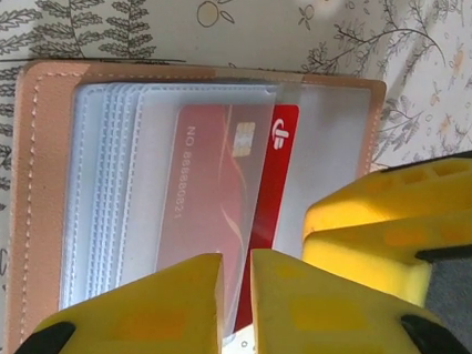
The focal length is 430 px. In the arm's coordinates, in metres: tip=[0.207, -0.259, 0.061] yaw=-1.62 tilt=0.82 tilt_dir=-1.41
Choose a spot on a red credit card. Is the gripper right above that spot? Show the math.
Red credit card: at (284, 169)
Spot straight below the gripper: (147, 218)
Offset right in the image ≈ 0.059 m
Offset up in the image ≈ -0.006 m, ignoring height (the point only appears above the landing spot because of the viewpoint)
Image right, in the arm's axes = (cos(yaw), sin(yaw)) = (cos(-1.62), sin(-1.62)) = (-0.049, -0.999)
Image up, in the arm's axes = (-sin(yaw), cos(yaw)) = (0.999, -0.049)
Move = offset right * image right + offset up * image up = 0.059 * (-0.049, -0.999) + (-0.006) * (0.999, -0.049) = (-0.009, -0.059) m
Goal = tip + move = (0.207, -0.259) + (-0.009, -0.059) = (0.198, -0.318) m
Distance to move = sqrt((-0.009)^2 + (-0.059)^2) = 0.060 m
Lined up (within 0.02 m)? 0.060 >= 0.02, so no
